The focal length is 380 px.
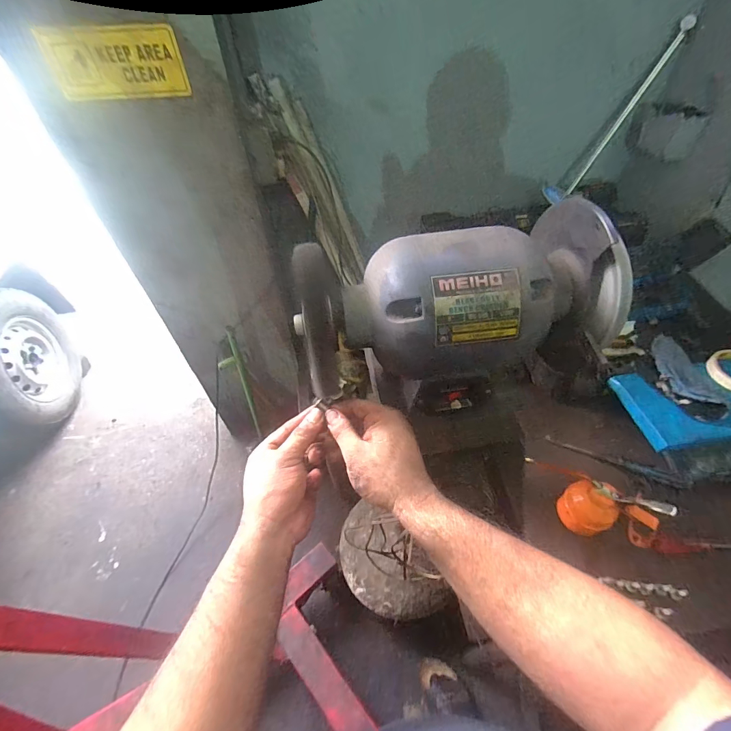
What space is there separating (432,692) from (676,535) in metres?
0.933

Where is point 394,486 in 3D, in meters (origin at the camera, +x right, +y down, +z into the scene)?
(0.025, 0.102, 0.320)

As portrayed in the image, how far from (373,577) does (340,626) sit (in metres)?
0.294

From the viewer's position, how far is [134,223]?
3.268 ft

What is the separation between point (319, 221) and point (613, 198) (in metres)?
0.825

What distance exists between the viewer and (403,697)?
3.762 ft

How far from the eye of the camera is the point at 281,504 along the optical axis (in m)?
0.330

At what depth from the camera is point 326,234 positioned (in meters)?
1.143

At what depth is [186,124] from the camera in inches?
31.22

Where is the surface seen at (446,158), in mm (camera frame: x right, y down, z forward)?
(235, -600, 1099)

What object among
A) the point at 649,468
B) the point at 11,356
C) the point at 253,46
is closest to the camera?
the point at 649,468

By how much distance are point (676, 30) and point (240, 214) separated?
1145 mm

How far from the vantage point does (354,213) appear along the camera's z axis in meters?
1.164

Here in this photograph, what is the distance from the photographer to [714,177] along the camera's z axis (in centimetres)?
89.8

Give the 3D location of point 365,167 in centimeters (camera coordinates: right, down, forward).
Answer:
(0.1, -57.7, 110.5)

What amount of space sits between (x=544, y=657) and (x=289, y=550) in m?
0.209

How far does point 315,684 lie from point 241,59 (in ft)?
5.090

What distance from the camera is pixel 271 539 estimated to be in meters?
0.320

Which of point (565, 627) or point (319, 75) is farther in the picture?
point (319, 75)

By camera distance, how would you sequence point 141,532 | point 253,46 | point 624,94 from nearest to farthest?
point 253,46 → point 624,94 → point 141,532

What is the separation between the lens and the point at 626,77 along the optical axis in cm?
101.5

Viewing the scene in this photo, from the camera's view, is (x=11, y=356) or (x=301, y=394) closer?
(x=301, y=394)
